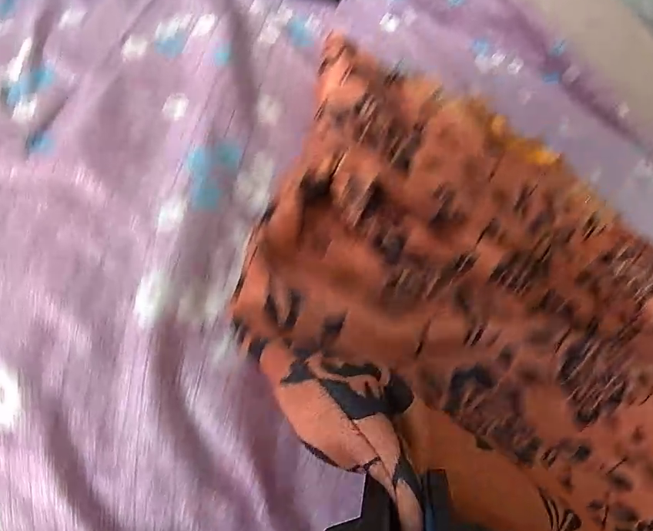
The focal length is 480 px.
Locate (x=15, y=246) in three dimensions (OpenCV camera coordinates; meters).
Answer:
(-0.157, -0.018, 0.201)

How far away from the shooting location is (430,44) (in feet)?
1.766

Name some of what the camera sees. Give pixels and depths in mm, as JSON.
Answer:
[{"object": "purple flowered bedsheet", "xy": [15, 216], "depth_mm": 210}]

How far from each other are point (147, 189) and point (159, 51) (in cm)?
16.0

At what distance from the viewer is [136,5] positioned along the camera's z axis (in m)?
0.368

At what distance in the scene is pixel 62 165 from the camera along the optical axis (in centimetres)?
23.7

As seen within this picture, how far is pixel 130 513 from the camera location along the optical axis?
15.6 centimetres

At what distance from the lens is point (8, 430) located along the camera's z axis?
0.157 metres

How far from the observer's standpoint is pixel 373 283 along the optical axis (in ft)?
0.782

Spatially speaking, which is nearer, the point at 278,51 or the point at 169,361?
the point at 169,361

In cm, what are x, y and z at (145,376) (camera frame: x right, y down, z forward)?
(-8.0, 4.5, 19.3)

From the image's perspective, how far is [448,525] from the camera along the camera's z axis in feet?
0.268

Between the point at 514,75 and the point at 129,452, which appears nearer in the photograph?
the point at 129,452

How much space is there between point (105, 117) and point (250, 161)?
0.335 ft

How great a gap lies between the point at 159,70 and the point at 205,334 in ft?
0.720

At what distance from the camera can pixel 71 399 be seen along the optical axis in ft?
0.574

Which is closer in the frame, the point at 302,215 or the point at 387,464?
the point at 387,464

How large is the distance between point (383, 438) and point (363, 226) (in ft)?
0.550
